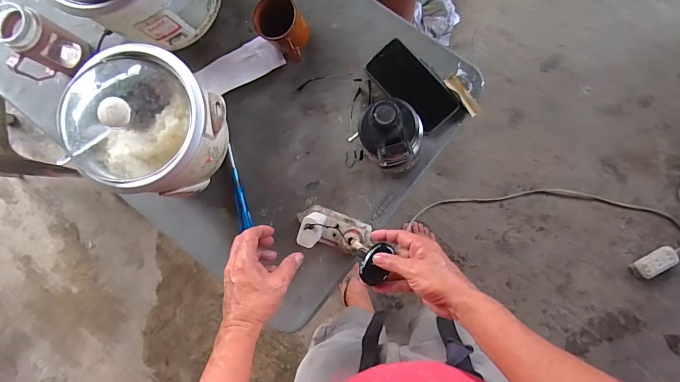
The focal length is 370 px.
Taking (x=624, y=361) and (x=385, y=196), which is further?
(x=624, y=361)

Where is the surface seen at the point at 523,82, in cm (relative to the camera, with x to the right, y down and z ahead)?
(72.0, -42.6, 144.0)

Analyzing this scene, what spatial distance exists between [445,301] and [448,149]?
993 millimetres

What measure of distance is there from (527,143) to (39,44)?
4.765 ft

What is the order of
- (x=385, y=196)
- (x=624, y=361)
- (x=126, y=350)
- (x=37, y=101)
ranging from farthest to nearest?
(x=126, y=350) → (x=624, y=361) → (x=37, y=101) → (x=385, y=196)

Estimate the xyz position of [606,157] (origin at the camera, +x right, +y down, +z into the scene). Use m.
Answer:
(1.001, -0.126, 1.379)

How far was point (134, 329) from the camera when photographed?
1558 millimetres

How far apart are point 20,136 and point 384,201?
1.90 m

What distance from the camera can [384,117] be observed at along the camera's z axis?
394 millimetres

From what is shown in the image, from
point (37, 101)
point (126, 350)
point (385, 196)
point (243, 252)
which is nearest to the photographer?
point (243, 252)

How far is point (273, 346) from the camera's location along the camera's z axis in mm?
1473

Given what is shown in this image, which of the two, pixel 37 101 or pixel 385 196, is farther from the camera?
pixel 37 101

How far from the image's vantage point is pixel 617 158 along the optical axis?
1.38 m

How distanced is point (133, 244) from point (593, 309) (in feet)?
5.96

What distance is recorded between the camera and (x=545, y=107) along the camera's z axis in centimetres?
144.4

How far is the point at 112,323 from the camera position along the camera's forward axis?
1.63 metres

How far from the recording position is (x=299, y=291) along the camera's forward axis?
2.290 ft

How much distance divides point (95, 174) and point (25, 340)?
1.60m

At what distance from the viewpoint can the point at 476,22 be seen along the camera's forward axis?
4.701 ft

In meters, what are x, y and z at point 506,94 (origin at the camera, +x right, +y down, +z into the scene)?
(0.662, -0.382, 1.458)

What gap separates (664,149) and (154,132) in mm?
1728

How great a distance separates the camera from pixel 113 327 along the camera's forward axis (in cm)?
161.5

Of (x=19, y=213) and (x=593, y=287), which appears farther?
(x=19, y=213)
